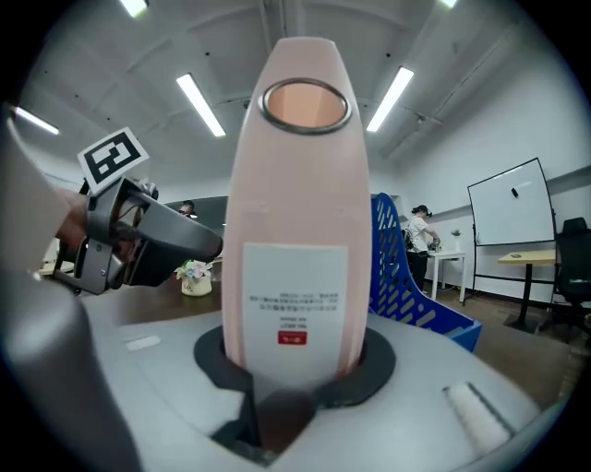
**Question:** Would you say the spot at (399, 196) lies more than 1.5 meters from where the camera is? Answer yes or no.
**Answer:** yes

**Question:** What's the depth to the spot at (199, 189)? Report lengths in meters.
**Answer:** 2.967 meters

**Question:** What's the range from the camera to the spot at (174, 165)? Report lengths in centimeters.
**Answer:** 301.7 centimeters

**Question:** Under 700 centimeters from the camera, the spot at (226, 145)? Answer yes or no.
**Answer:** yes

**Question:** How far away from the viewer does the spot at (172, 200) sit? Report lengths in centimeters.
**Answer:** 298.2 centimeters

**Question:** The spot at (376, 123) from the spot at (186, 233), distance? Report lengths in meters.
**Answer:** 2.667 meters

